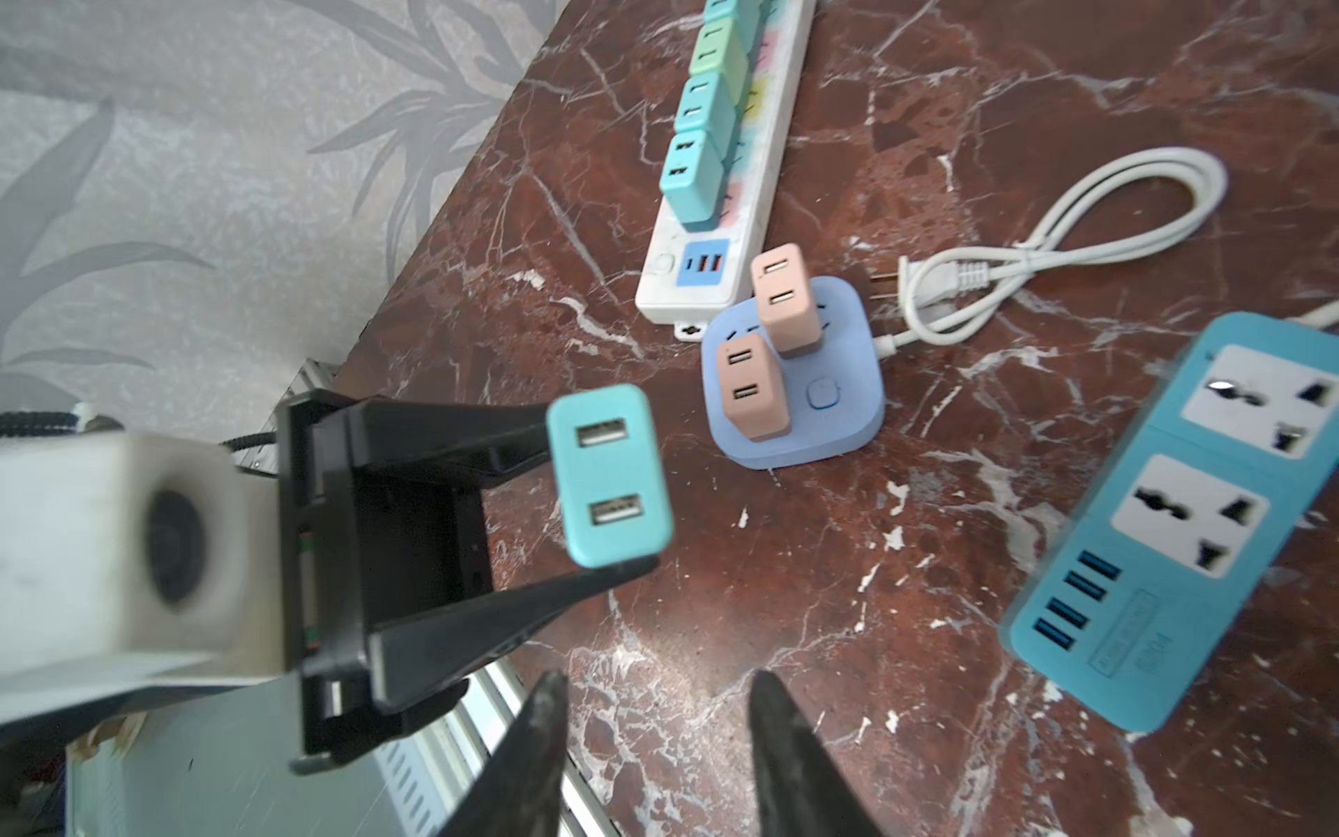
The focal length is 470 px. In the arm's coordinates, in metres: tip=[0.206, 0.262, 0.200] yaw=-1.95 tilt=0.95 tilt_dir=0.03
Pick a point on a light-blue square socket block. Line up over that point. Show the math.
Light-blue square socket block: pixel (834, 407)
Spot straight below the gripper: (822, 645)
Offset right in the image ≈ 0.027 m
Offset up in the image ≈ 0.113 m
Image right, in the arm's axes = (cos(yaw), sin(yaw)) = (cos(-1.95), sin(-1.95)) = (-0.370, -0.929)
Image up, in the arm's axes = (-sin(yaw), cos(yaw)) = (0.929, -0.370)
Move = offset right × image right + offset up × image up = 0.027 × (-0.370, -0.929) + 0.113 × (0.929, -0.370) = (0.095, -0.067) m
New position = tip + move = (0.206, 0.262) + (0.095, -0.067) = (0.301, 0.195) m
Length of the move = √(0.095² + (-0.067)²) = 0.116 m
Lined up already (within 0.02 m)? 0.116 ≥ 0.02, so no
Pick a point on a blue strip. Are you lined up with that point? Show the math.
Blue strip: pixel (1160, 581)
Spot straight below the gripper: (822, 645)
Offset right in the image ≈ 0.134 m
Offset up in the image ≈ 0.024 m
Image right, in the arm's axes = (cos(yaw), sin(yaw)) = (cos(-1.95), sin(-1.95)) = (-0.370, -0.929)
Image up, in the arm's axes = (-sin(yaw), cos(yaw)) = (0.929, -0.370)
Move = offset right × image right + offset up × image up = 0.134 × (-0.370, -0.929) + 0.024 × (0.929, -0.370) = (-0.027, -0.133) m
New position = tip + move = (0.206, 0.262) + (-0.027, -0.133) = (0.179, 0.129) m
Length of the move = √((-0.027)² + (-0.133)²) = 0.136 m
Lined up (within 0.02 m)? 0.136 ≥ 0.02, so no
